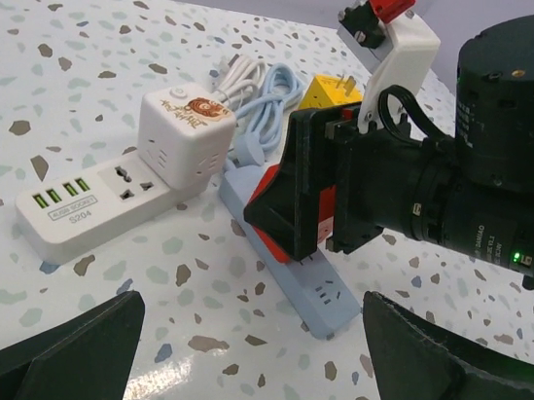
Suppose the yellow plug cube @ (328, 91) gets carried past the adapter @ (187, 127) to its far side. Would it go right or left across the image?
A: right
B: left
B
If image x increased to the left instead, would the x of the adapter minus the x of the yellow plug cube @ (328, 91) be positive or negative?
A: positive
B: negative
A
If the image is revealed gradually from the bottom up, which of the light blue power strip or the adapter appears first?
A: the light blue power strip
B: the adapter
A
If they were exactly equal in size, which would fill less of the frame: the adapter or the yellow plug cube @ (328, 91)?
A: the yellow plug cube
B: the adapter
A
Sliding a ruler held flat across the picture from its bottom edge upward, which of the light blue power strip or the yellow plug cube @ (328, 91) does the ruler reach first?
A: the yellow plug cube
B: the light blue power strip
B
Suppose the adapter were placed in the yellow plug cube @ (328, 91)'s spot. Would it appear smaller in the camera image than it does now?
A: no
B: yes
B
